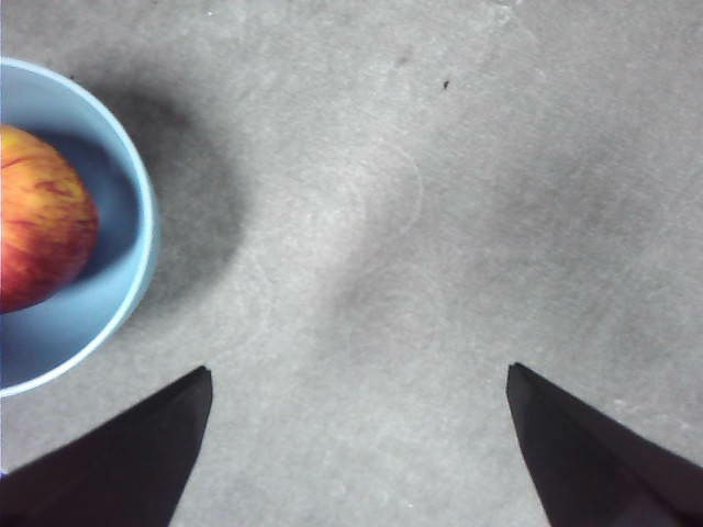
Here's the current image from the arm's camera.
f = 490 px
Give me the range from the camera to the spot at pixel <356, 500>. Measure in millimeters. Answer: 231mm
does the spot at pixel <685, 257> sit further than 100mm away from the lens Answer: yes
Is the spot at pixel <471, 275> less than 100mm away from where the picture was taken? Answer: no
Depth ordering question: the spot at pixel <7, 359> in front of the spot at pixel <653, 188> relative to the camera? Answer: yes
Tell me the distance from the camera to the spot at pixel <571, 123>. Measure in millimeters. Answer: 249mm
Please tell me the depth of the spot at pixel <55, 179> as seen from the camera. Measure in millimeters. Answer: 179mm
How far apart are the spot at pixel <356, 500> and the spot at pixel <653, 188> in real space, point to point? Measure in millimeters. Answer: 211mm
